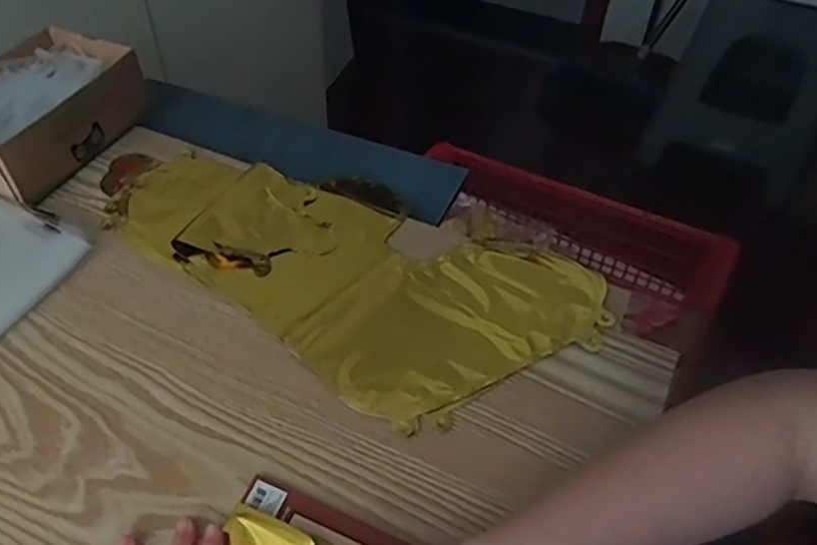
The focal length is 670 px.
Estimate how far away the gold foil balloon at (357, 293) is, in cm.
55.8
